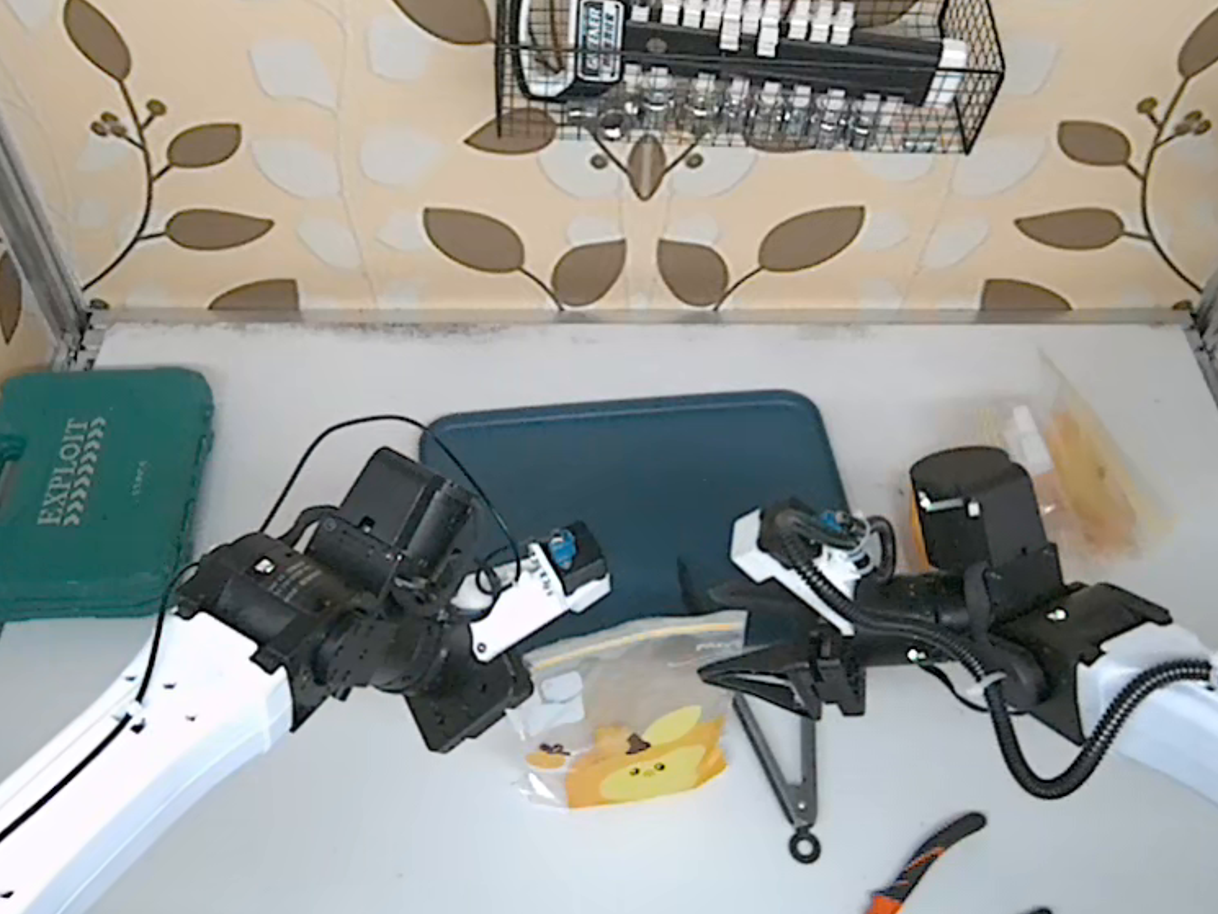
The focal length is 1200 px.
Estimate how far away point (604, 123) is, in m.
0.90
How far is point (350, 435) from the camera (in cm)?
68.1
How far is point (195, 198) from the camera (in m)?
1.16
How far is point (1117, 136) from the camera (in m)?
1.10
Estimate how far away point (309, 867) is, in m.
1.29
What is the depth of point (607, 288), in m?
1.25
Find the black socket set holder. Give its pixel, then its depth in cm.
(579, 28), 86.0 cm
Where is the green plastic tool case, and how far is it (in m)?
(82, 510), 1.022 m
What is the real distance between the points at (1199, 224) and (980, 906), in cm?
70.7
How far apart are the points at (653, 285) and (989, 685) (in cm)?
68.2
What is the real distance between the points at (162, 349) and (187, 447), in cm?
18.7
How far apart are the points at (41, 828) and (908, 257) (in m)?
0.99
